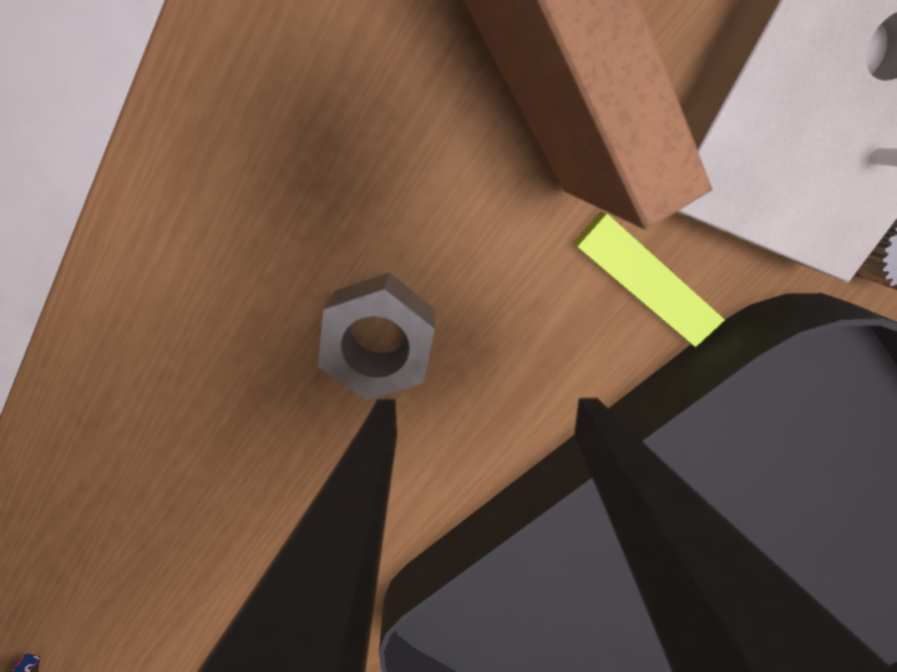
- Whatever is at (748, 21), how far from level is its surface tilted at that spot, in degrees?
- 90 deg
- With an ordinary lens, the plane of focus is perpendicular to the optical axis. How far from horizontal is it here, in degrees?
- 25 deg
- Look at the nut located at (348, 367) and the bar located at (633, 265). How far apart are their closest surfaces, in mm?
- 57 mm
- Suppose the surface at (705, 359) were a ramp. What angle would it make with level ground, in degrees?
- 90 deg
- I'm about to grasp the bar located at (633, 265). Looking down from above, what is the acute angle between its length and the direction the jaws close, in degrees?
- 38 deg
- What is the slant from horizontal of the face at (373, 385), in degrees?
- 0 deg
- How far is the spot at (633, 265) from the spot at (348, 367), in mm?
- 110 mm
